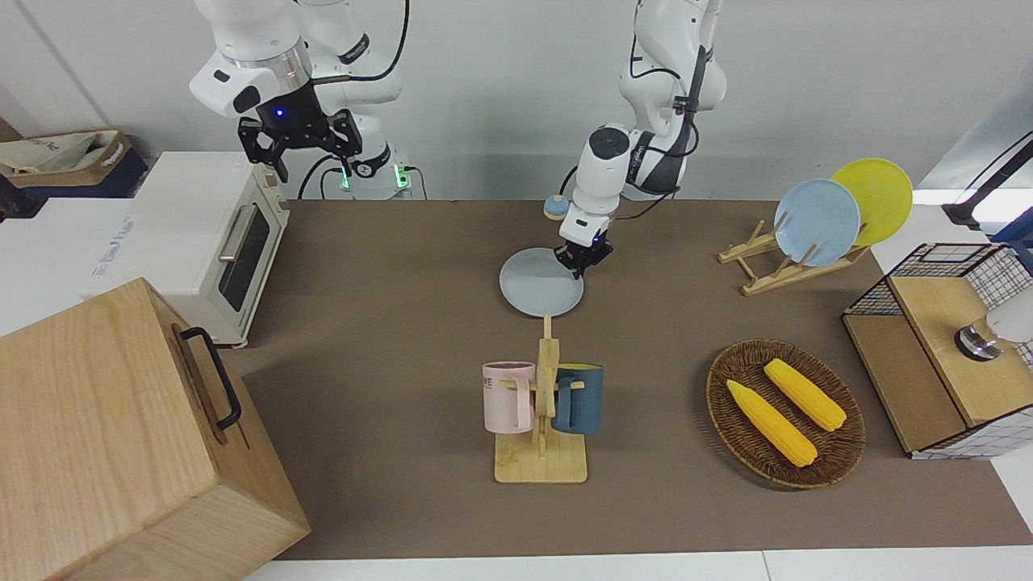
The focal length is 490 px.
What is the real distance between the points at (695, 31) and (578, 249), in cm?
43.7
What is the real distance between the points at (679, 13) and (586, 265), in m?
0.491
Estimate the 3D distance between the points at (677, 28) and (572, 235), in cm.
38.3
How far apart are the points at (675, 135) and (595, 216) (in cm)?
19.8
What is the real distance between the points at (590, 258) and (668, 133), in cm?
29.2
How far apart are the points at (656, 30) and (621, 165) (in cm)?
23.5
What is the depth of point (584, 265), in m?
1.070
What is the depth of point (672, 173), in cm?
88.0
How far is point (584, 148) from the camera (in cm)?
84.4
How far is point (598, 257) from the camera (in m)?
1.062
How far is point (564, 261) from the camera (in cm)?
103.9
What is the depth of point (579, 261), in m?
1.043
